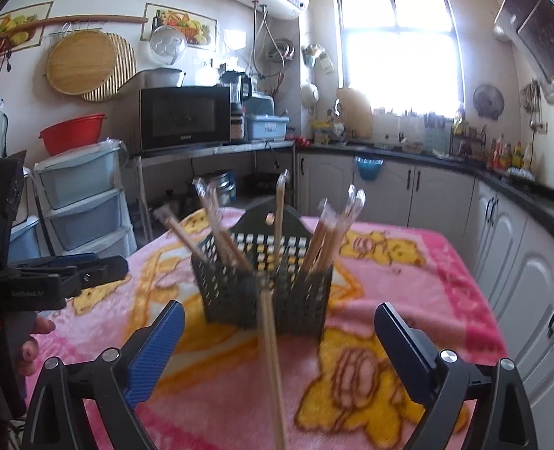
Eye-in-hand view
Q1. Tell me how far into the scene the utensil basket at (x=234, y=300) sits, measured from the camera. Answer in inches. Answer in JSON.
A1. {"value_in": 12.1}

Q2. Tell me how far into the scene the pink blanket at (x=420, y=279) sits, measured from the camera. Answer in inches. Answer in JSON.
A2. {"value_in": 16.2}

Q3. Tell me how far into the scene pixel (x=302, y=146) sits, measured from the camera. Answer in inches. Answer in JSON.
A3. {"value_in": 65.7}

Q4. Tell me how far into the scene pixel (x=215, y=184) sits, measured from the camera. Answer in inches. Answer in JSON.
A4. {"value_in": 44.6}

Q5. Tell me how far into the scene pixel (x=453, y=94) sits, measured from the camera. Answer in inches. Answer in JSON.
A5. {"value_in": 56.0}

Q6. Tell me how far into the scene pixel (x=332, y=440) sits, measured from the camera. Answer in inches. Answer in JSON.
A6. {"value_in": 6.3}

